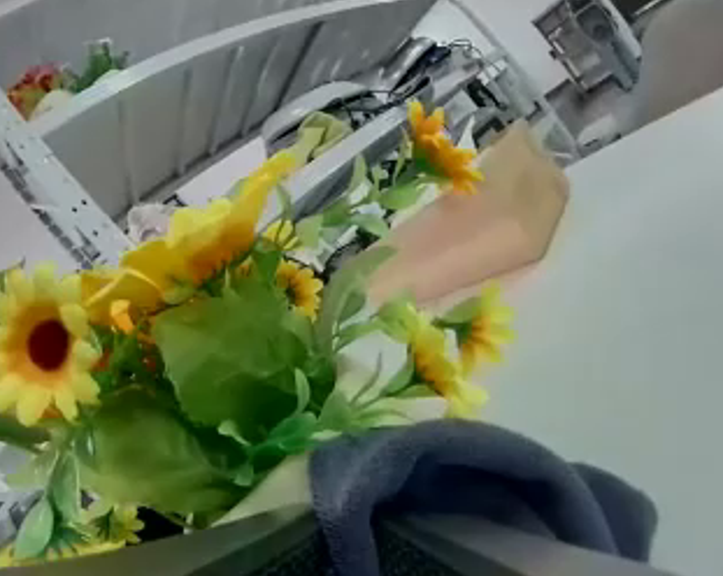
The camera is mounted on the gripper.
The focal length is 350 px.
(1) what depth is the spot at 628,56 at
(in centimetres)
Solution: I'd say 302.6 cm.
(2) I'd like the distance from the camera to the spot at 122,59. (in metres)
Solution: Maybe 0.688 m.
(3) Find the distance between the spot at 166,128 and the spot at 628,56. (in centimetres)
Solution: It comes to 457.8 cm.
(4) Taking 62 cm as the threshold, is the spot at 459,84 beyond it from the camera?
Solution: Yes
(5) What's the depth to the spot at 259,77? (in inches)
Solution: Estimated at 43.4 in.
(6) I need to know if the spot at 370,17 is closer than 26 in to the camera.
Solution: No
